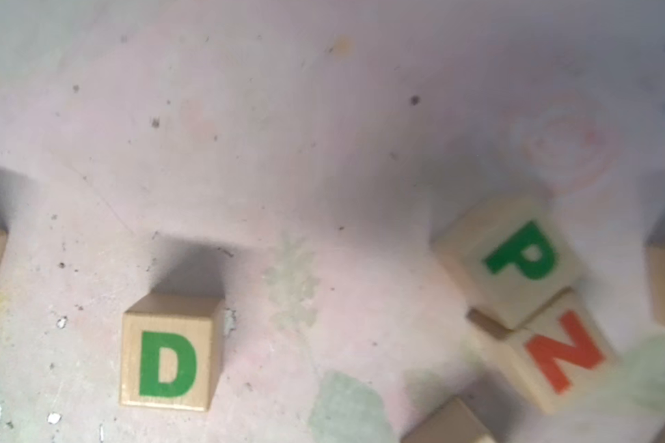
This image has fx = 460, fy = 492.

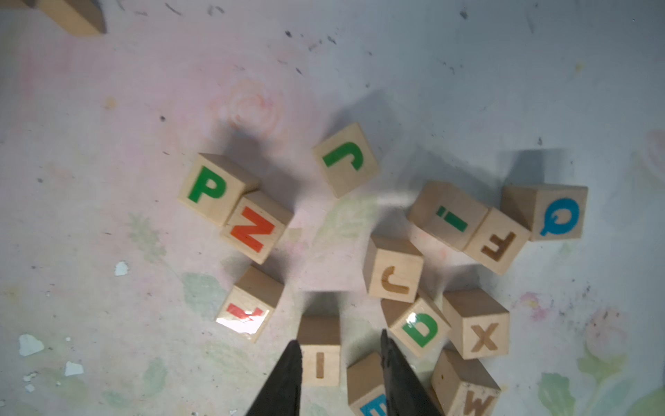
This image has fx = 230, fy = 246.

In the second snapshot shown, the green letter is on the left.
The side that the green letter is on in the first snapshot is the left.
